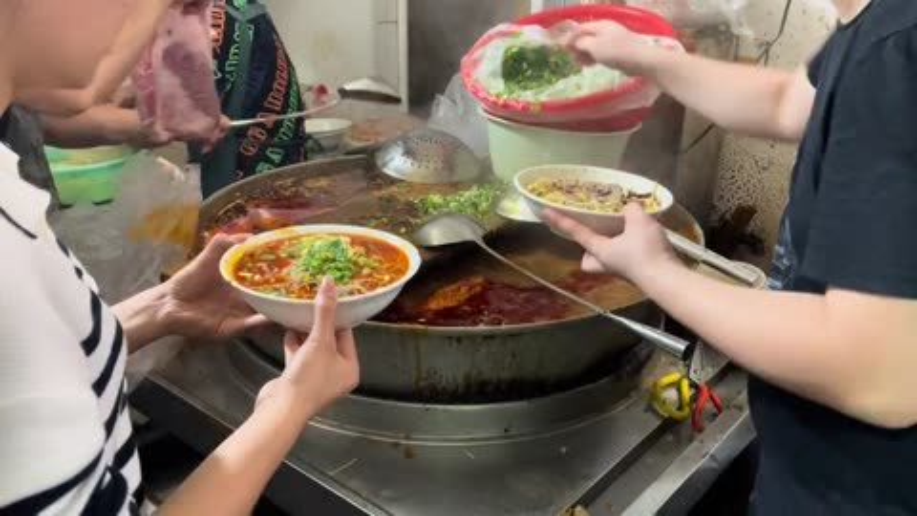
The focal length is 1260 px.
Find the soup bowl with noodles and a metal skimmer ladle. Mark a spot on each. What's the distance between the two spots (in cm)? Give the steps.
Soup bowl with noodles: pixel (314, 258), depth ≈ 145.8 cm
Metal skimmer ladle: pixel (476, 232), depth ≈ 176.8 cm
Difference in the image plane ≈ 19.5 cm
Depth difference = 176.8 - 145.8 = 31.0 cm
Distance = sqrt(difference in the image plane^2 + depth difference^2) = sqrt(19.5^2 + 31.0^2) = 36.6 cm
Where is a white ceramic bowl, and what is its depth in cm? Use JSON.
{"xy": [308, 306], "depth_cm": 133.1}
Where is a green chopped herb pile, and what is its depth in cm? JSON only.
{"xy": [461, 203], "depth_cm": 192.7}
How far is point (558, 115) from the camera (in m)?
1.881
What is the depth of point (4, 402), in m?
0.999
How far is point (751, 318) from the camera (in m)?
1.246
